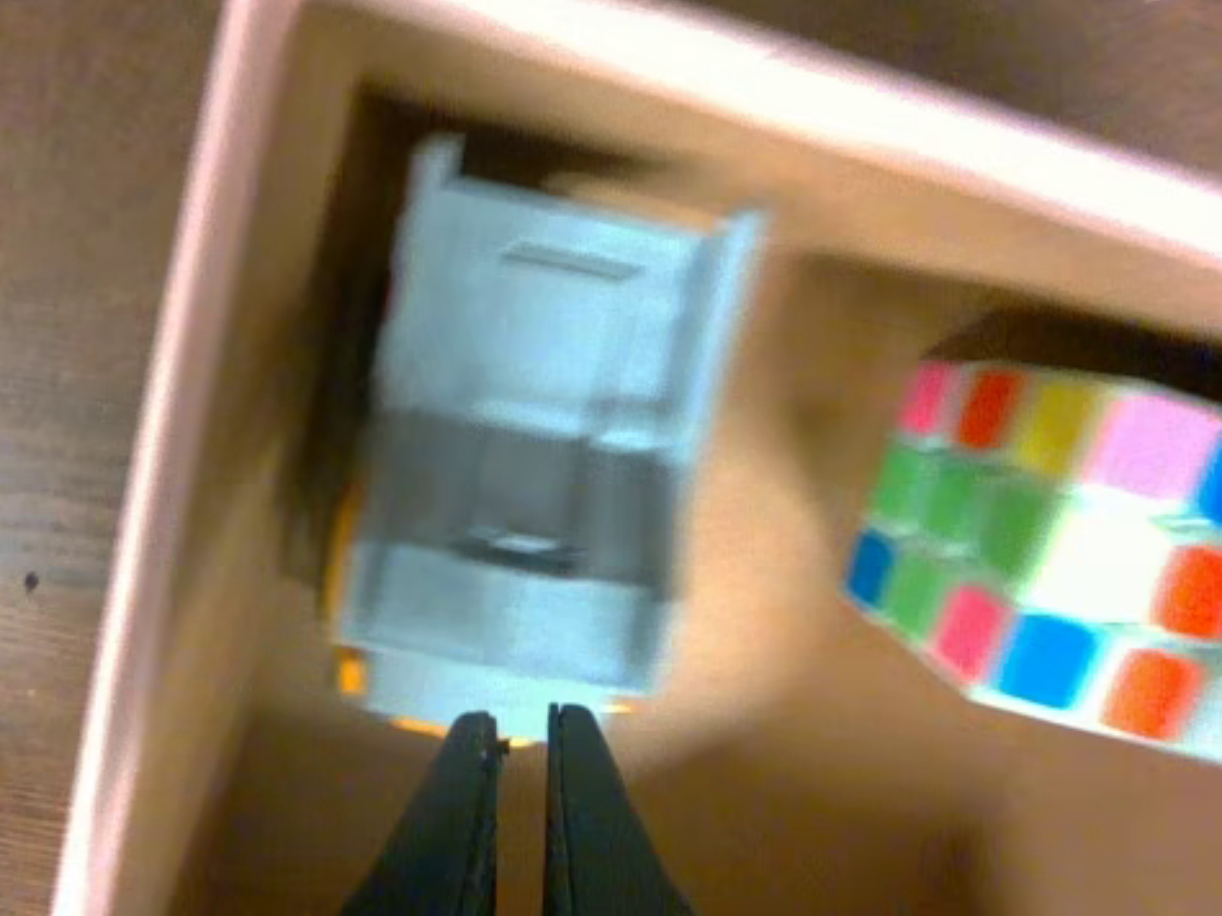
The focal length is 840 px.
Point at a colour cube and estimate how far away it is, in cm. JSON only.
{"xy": [1092, 557], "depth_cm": 13.5}
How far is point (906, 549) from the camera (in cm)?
17.1
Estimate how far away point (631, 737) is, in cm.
20.3
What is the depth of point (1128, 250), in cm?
9.8
